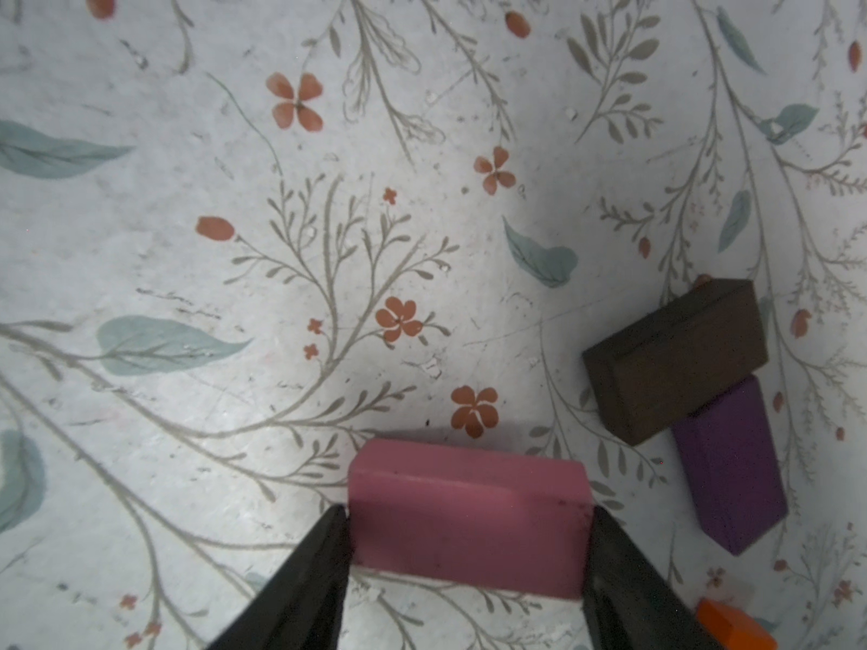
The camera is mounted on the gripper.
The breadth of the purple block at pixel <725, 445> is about 32 millimetres.
